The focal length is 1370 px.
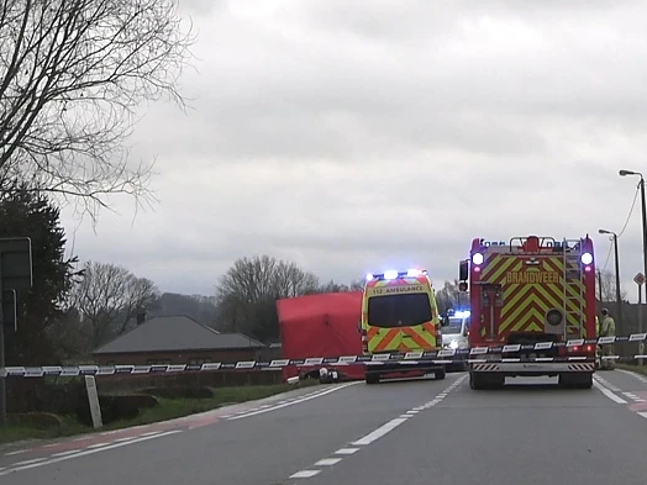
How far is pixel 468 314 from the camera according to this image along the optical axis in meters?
29.0

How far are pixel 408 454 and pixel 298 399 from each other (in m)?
14.9

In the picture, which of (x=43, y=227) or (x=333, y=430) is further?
(x=43, y=227)

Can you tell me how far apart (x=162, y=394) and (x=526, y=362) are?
36.5ft

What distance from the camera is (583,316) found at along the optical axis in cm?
2763

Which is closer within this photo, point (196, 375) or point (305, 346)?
point (305, 346)

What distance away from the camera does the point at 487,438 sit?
15.1 meters

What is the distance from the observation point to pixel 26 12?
23989mm

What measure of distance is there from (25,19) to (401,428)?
11.2m

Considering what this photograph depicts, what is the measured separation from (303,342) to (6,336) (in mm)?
21256

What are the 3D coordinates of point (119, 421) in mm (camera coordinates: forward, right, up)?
(24096, -3586, -3143)

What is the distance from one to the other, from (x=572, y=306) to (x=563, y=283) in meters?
0.51

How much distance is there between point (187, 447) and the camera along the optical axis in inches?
614

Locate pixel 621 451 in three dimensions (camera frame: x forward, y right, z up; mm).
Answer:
(13475, 2955, -2069)

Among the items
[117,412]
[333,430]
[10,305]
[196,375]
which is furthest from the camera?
[196,375]

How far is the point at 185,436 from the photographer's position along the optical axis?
17697 mm

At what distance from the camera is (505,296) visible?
27843 mm

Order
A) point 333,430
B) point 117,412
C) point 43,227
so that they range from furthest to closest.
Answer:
point 43,227 > point 117,412 > point 333,430

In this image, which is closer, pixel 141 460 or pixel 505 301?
pixel 141 460

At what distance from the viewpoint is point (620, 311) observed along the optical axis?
6412 cm

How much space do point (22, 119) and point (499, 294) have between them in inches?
401

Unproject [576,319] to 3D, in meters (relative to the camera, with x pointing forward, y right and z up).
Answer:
(27.73, 5.15, -1.56)

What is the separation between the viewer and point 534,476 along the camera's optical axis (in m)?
11.1
